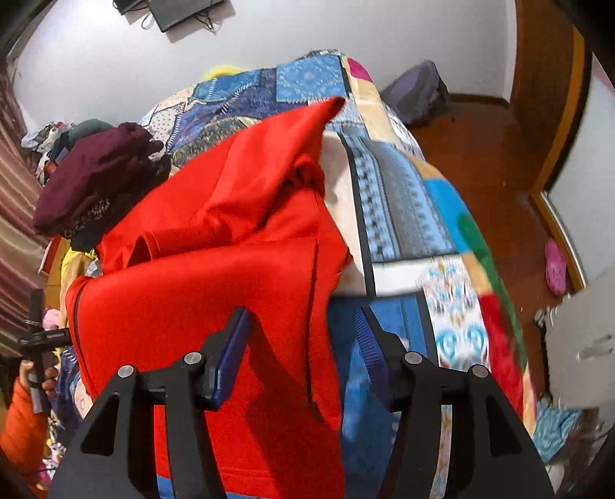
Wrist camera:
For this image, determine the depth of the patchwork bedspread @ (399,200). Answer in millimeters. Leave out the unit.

219

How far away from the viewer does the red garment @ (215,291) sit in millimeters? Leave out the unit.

127

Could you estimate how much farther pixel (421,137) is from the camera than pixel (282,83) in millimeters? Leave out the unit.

519

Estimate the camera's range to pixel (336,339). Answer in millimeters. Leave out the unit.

144

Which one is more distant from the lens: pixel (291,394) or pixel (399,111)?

pixel (399,111)

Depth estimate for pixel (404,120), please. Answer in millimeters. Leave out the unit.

1064

